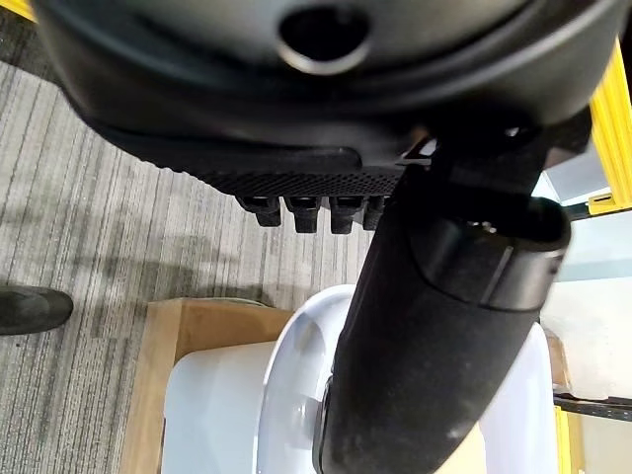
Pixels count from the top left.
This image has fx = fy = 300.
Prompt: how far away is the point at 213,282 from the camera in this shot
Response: 60 cm

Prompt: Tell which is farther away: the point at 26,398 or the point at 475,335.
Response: the point at 26,398

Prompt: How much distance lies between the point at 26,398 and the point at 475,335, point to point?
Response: 60 cm

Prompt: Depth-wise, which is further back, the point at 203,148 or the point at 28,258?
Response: the point at 28,258

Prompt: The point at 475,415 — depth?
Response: 7 cm

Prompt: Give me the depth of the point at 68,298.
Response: 46 cm

